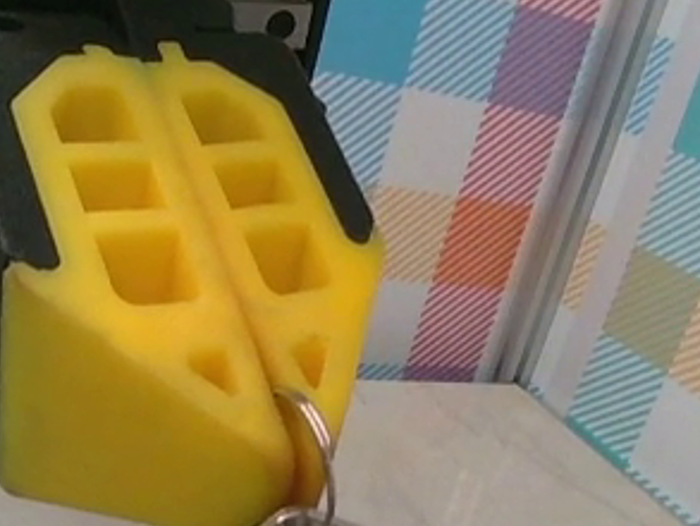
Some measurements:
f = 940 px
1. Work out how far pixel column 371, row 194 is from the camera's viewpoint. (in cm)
Pixel column 371, row 194 sits about 83.5 centimeters away.
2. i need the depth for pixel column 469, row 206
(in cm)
Roughly 88.7 centimeters from the viewpoint.
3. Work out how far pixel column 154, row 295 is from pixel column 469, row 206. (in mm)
approx 787 millimeters
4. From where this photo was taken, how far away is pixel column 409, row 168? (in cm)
The depth is 84.3 centimeters.
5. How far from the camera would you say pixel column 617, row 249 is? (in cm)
Approximately 87.9 centimeters.
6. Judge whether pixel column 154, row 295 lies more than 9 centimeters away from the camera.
yes
